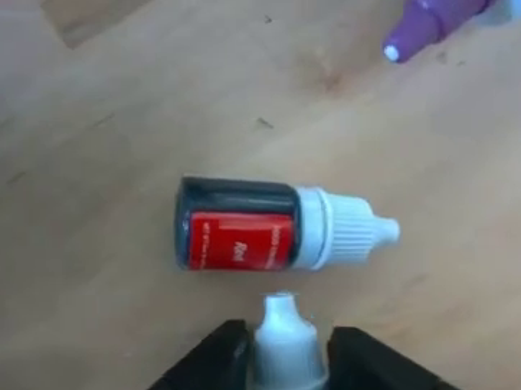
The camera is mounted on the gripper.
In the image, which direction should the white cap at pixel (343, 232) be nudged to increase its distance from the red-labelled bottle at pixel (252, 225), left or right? Right
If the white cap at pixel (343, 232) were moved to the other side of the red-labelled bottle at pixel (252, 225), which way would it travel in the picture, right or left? Left
